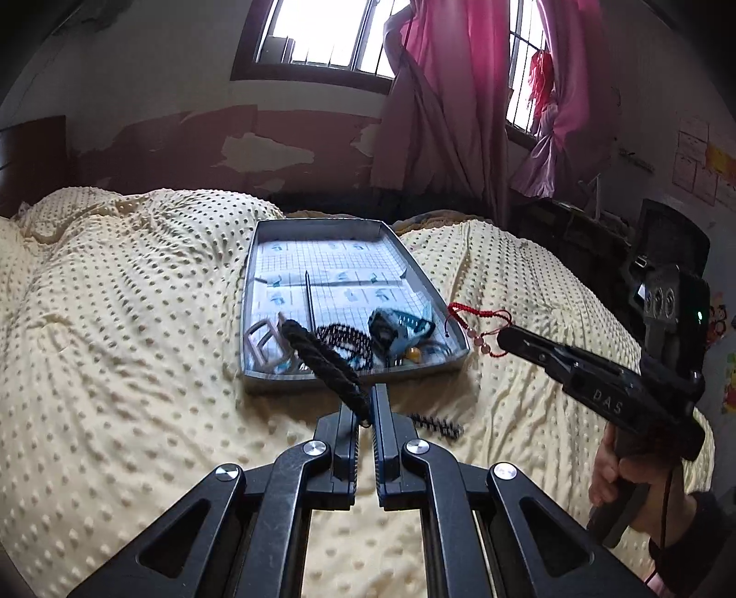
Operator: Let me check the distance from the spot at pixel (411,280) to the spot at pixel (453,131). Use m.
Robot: Close to 0.932 meters.
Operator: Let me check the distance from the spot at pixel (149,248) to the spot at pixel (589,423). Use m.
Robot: Close to 0.701 meters.
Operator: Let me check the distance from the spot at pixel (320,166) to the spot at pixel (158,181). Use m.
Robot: Close to 0.717 meters.
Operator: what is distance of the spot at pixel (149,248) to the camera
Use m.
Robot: It's about 0.352 meters away.
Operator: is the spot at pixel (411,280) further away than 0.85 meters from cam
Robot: no
